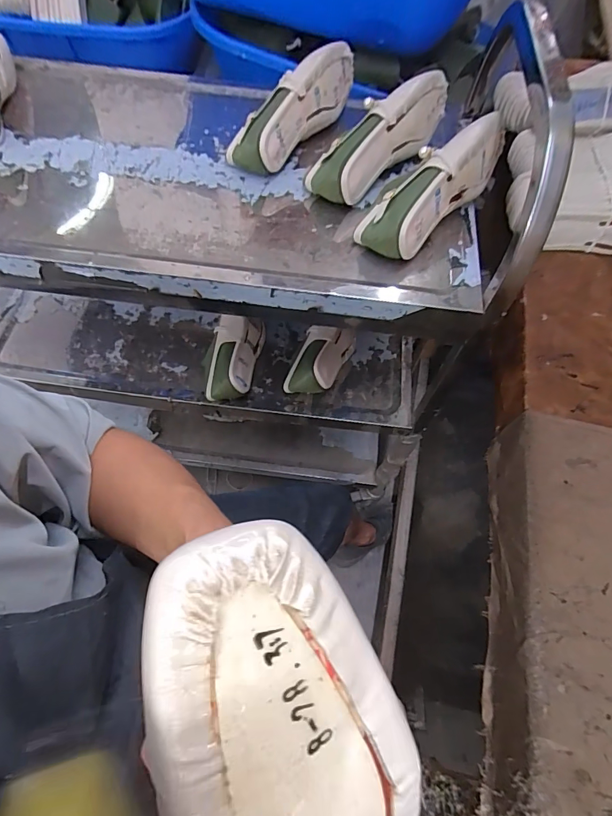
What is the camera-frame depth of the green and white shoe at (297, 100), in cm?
58.9
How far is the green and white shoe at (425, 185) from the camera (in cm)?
50.5
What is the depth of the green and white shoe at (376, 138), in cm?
55.8
